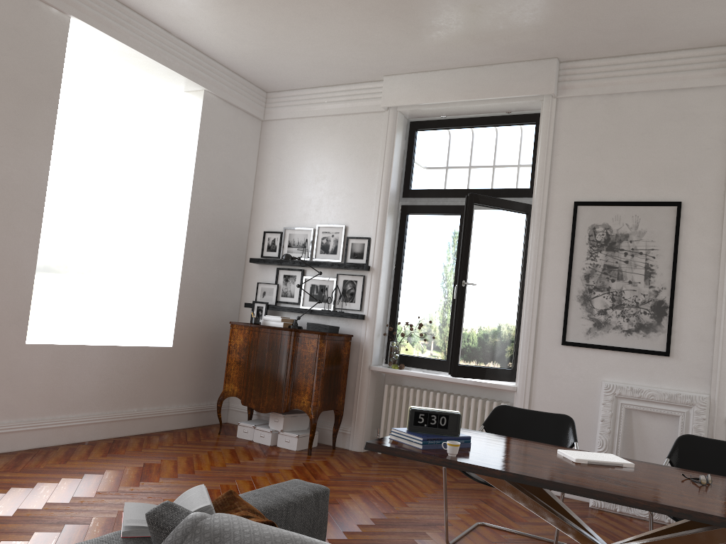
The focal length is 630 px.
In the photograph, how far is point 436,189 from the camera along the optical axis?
6.74m

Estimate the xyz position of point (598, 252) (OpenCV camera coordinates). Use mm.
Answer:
(2112, -298, 5633)

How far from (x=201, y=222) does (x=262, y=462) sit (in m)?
2.71

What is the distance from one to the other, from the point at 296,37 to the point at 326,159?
4.83ft

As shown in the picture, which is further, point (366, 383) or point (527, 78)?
point (366, 383)

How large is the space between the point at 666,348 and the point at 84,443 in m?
5.15

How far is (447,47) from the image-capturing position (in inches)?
232

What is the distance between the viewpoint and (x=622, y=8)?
16.1 feet

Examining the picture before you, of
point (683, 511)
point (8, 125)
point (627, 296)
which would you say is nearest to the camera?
point (683, 511)

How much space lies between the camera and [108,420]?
5919mm

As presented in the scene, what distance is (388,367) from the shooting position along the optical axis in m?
6.57

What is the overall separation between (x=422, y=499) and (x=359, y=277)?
2.55m

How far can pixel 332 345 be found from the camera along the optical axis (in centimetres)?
632

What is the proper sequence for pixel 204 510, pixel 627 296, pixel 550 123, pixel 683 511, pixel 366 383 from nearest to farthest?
pixel 204 510 < pixel 683 511 < pixel 627 296 < pixel 550 123 < pixel 366 383

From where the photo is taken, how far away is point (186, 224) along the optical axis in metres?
6.69

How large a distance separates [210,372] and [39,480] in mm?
2798

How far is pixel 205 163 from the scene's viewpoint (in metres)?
6.86

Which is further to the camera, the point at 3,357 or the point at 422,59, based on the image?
the point at 422,59

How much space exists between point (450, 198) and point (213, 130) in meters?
2.70

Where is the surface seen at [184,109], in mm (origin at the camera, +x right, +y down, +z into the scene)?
(-1948, -1928, 6868)

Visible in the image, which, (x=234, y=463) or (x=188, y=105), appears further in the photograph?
(x=188, y=105)

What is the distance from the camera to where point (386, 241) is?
672 cm

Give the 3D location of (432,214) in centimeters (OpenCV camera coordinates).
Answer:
(75, -77, 676)
